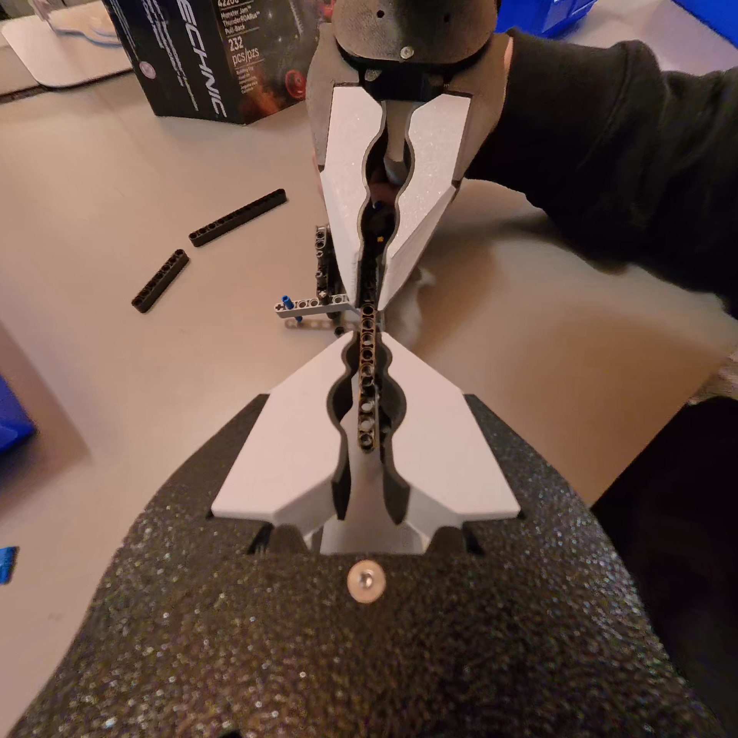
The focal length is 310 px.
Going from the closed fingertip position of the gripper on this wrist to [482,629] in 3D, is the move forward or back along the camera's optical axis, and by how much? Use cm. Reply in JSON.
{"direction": "back", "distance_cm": 10.8}

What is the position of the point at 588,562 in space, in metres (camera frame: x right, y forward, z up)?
(0.040, 0.056, -0.035)

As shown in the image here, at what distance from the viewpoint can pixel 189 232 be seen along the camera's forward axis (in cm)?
24.8

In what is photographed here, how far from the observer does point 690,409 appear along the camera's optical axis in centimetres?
20.4

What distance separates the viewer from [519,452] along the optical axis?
0.255ft

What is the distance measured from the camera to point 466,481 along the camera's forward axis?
0.070 meters

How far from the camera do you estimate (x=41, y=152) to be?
278mm

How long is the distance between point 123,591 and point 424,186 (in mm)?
163

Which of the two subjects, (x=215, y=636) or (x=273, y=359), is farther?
(x=273, y=359)

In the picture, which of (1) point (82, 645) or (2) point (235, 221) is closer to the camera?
(1) point (82, 645)

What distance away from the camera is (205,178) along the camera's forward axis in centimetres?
27.4

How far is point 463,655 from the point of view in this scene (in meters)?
0.043

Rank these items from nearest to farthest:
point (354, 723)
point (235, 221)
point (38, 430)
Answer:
1. point (354, 723)
2. point (38, 430)
3. point (235, 221)

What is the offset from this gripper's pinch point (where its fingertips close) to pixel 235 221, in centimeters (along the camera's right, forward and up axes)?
(-10.6, 9.4, 10.3)

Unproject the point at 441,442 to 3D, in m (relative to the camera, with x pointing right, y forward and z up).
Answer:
(0.019, 0.080, -0.019)

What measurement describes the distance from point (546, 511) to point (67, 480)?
0.231 m

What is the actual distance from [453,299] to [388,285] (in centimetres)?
10.3

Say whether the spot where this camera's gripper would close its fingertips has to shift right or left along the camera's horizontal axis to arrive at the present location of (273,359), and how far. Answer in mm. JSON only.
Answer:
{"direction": "left", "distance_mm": 63}

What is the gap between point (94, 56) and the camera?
1.112 feet

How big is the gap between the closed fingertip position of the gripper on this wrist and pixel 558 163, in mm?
191

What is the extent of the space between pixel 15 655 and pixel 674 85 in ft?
1.531

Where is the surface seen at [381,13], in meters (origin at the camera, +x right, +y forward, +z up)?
(0.006, 0.142, 0.163)

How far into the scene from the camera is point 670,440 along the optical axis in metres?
0.193

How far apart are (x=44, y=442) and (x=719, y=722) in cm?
33.7

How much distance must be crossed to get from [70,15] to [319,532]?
0.630 metres

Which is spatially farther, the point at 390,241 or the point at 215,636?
the point at 390,241

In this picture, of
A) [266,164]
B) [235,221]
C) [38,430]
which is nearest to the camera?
[38,430]
